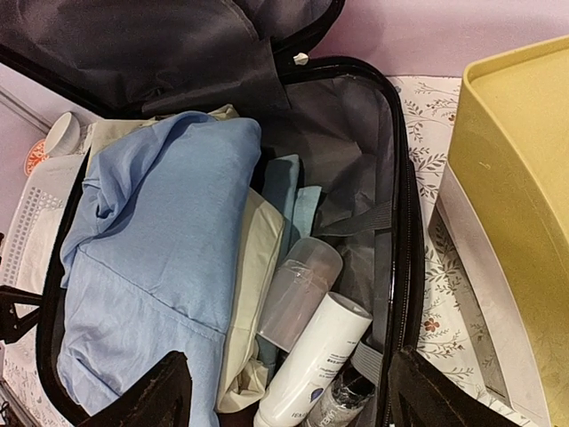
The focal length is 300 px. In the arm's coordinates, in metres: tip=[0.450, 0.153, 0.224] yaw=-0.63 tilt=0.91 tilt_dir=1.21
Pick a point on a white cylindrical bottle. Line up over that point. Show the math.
White cylindrical bottle: at (339, 324)
Spot straight below the gripper: (348, 349)
Gap right in the picture ≈ -0.005 m
Gap up in the picture ≈ 0.020 m
Picture right, in the arm's axes = (cos(yaw), sin(yaw)) = (cos(-0.63), sin(-0.63)) = (0.808, -0.589)
Picture up, in the arm's axes = (-sin(yaw), cos(yaw)) = (0.589, 0.808)
Move = gap right × picture right + gap up × picture up = -0.005 × (0.808, -0.589) + 0.020 × (0.589, 0.808) = (0.008, 0.019) m
New position = tip + move = (0.450, 0.153) + (0.008, 0.019) = (0.458, 0.172) m
Length of the move = √(0.008² + 0.019²) = 0.021 m
Lined up already (within 0.02 m)? 0.021 ≥ 0.02, so no
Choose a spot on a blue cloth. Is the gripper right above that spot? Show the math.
Blue cloth: at (151, 248)
Spot straight below the gripper: (348, 349)
Gap right in the picture ≈ -0.144 m
Gap up in the picture ≈ 0.079 m
Picture right, in the arm's axes = (cos(yaw), sin(yaw)) = (cos(-0.63), sin(-0.63)) = (0.808, -0.589)
Picture up, in the arm's axes = (-sin(yaw), cos(yaw)) = (0.589, 0.808)
Move = gap right × picture right + gap up × picture up = -0.144 × (0.808, -0.589) + 0.079 × (0.589, 0.808) = (-0.070, 0.149) m
New position = tip + move = (0.450, 0.153) + (-0.070, 0.149) = (0.380, 0.302) m
Length of the move = √((-0.070)² + 0.149²) = 0.165 m
Lined up (within 0.02 m)? 0.165 ≥ 0.02, so no
